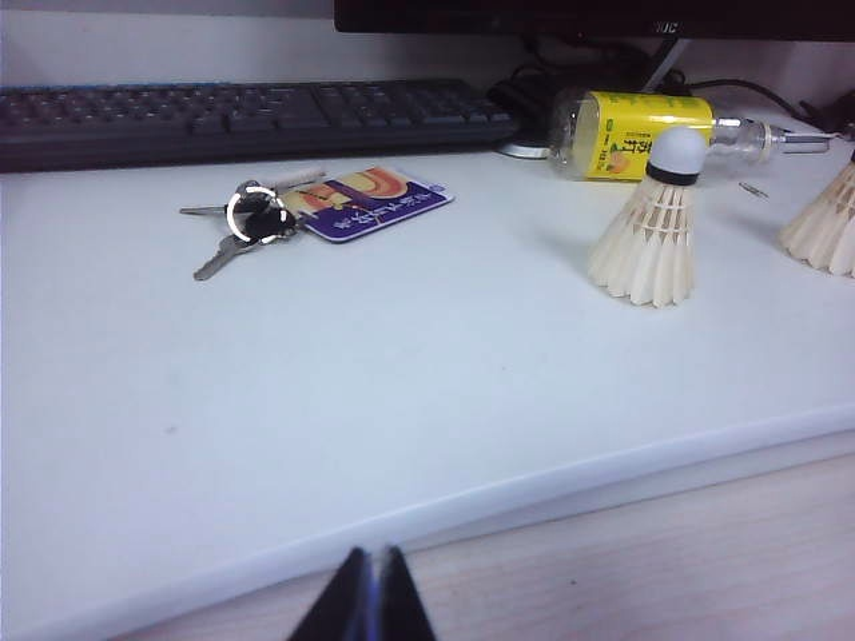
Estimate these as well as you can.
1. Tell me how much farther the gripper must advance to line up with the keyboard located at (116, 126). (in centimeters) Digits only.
35.8
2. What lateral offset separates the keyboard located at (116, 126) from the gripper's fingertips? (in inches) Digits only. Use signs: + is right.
-8.3
